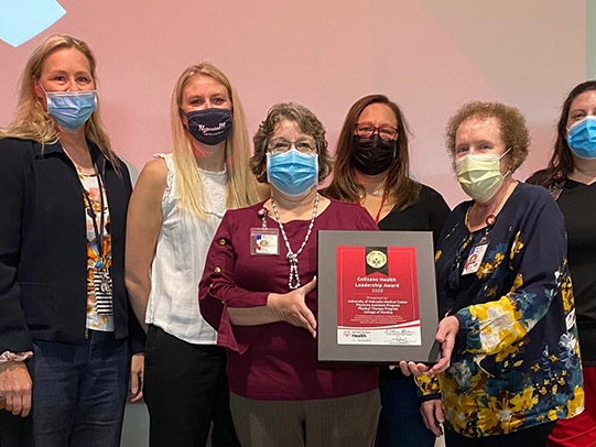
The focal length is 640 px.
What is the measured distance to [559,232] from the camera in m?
1.67

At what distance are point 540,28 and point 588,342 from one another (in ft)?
4.82

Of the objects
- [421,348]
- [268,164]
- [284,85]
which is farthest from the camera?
[284,85]

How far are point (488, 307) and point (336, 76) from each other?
1.42 m

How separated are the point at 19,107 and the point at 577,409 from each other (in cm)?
193

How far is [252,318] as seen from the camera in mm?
1689

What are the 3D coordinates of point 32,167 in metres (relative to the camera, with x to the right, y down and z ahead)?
(-0.82, -0.17, 2.00)

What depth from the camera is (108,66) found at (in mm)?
2612

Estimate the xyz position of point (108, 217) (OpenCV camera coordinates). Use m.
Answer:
(-0.62, -0.02, 2.11)

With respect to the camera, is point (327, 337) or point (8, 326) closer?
point (327, 337)

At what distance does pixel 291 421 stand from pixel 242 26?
1.68 meters

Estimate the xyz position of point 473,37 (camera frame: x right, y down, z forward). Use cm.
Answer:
(77, -82, 276)

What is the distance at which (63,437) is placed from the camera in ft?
6.50

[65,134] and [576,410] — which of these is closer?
[576,410]

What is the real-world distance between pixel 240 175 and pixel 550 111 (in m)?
1.52

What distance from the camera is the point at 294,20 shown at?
8.82ft

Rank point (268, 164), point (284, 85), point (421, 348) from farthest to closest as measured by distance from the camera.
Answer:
1. point (284, 85)
2. point (268, 164)
3. point (421, 348)

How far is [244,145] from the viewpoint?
2.16 metres

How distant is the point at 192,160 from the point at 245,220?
0.40 m

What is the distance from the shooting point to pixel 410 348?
5.11ft

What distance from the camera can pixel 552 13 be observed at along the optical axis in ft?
9.13

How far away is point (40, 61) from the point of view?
2.09 meters

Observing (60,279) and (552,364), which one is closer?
(552,364)
